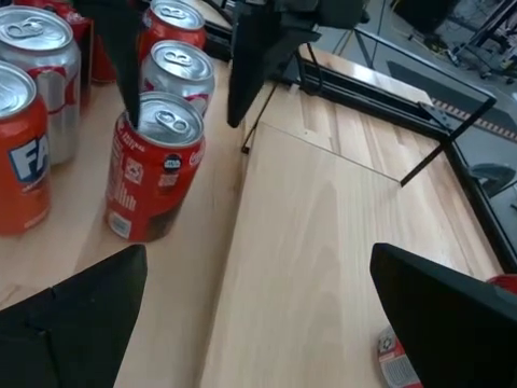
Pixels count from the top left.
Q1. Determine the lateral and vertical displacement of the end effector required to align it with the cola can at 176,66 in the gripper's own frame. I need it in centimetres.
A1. Move 5.5 cm left and 5.5 cm up.

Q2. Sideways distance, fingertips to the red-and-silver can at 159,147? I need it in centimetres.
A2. 5.6 cm left, approximately.

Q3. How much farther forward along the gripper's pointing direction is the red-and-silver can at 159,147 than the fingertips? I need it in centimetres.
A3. Estimated 12.7 cm.

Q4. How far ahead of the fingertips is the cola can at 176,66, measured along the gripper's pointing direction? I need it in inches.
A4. About 8.2 in, forward only.

